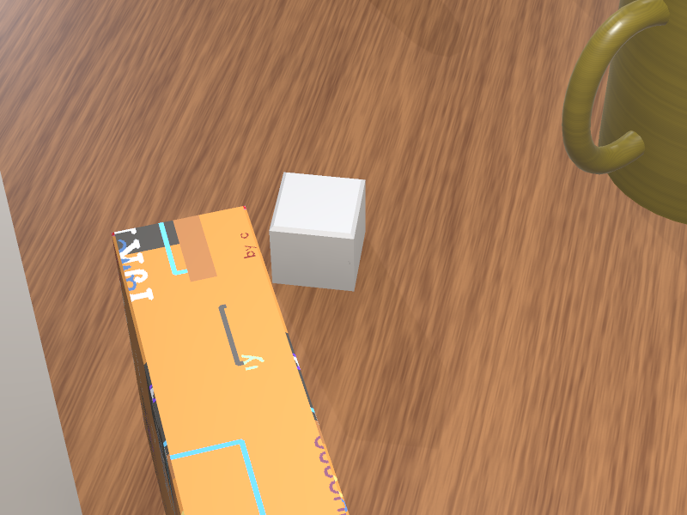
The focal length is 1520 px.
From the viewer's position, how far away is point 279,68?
0.63 metres

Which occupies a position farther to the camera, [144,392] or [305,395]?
[144,392]

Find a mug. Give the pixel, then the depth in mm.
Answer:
[635, 105], 545 mm

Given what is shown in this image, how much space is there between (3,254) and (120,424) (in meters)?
0.18

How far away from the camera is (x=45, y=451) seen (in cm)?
37.9

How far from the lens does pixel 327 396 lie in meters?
0.51

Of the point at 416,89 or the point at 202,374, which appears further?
the point at 416,89

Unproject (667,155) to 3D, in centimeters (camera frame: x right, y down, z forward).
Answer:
(11.6, -3.6, 54.5)

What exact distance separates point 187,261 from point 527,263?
0.17 meters

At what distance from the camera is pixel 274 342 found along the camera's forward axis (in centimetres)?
40.3

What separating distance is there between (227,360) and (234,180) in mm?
191

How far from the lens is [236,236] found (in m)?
0.43

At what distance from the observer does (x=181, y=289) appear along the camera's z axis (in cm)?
41.6

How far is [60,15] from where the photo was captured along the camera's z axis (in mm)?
652

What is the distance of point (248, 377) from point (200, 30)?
0.28m

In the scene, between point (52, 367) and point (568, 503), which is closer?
point (568, 503)

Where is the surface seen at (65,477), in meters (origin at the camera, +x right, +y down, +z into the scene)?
(-0.071, 0.056, 0.389)

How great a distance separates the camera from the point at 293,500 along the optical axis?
1.211 feet
